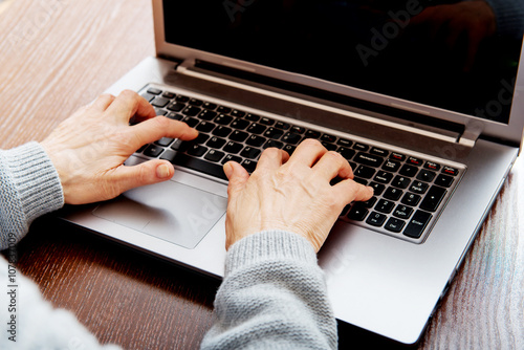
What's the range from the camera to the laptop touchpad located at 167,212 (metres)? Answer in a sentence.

The laptop touchpad located at 167,212 has a depth from the camera of 0.767 m.

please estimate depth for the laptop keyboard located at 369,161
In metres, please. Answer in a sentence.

From the lens, the laptop keyboard located at 369,161 is about 0.805 m away.

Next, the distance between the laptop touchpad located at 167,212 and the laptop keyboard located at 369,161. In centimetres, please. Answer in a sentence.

The vector from the laptop touchpad located at 167,212 to the laptop keyboard located at 369,161 has a length of 19.6 cm.

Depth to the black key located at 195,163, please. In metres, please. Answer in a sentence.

The black key located at 195,163 has a depth from the camera of 0.815 m.

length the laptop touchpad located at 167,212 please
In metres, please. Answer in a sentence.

Based on the photo, the length of the laptop touchpad located at 167,212 is estimated at 0.115 m.

